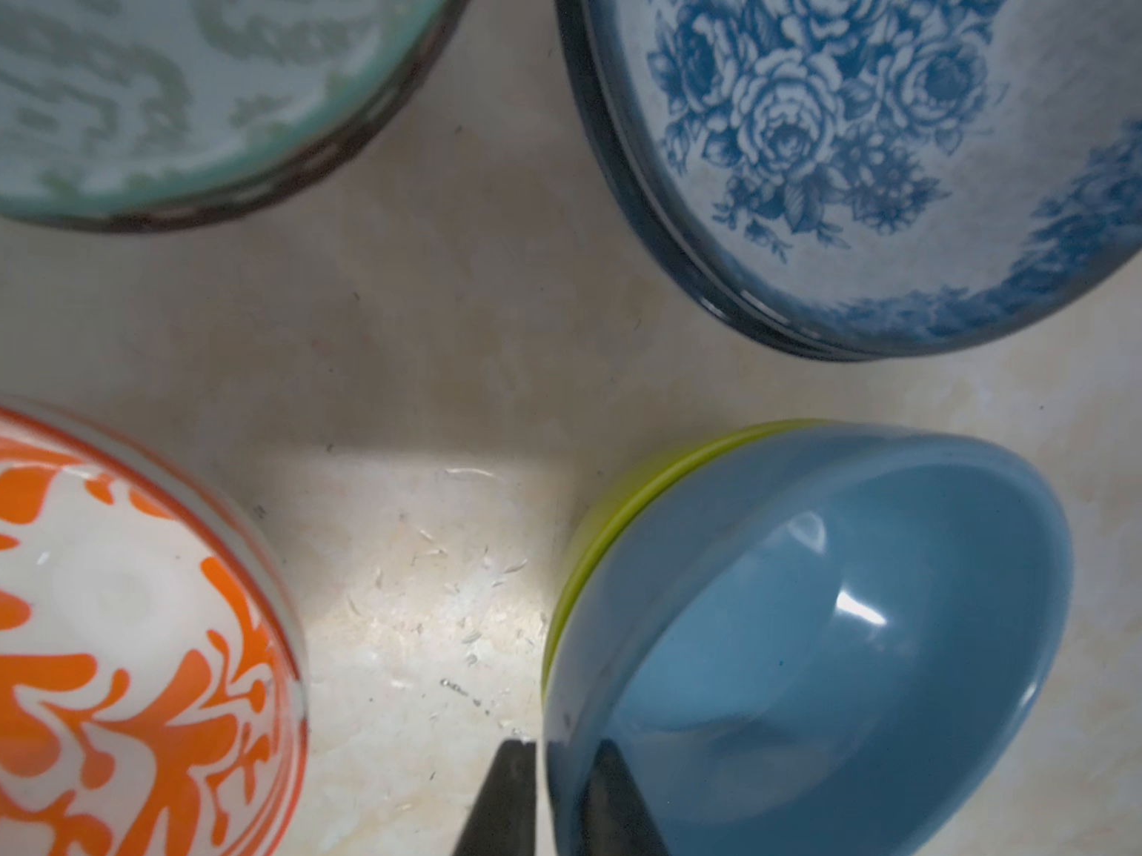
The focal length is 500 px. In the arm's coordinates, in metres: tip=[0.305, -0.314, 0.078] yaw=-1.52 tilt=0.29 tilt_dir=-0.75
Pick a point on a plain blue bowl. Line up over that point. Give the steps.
Plain blue bowl: at (815, 654)
Going straight down, the gripper lands at: (540, 746)
Gap right in the image: about 0.082 m
Gap up in the image: about -0.009 m (measured parallel to the ground, though from here the point appears above the landing spot)
Image right, in the arm's axes = (cos(yaw), sin(yaw)) = (cos(-1.52), sin(-1.52)) = (0.051, -0.999)
Image up, in the arm's axes = (-sin(yaw), cos(yaw)) = (0.999, 0.051)
Move = gap right * image right + gap up * image up = 0.082 * (0.051, -0.999) + (-0.009) * (0.999, 0.051) = (-0.005, -0.082) m
Target = tip + move = (0.305, -0.314) + (-0.005, -0.082) = (0.300, -0.396) m
Distance to move = sqrt((-0.005)^2 + (-0.082)^2) = 0.082 m
Lined up already (within 0.02 m)? 0.082 >= 0.02, so no
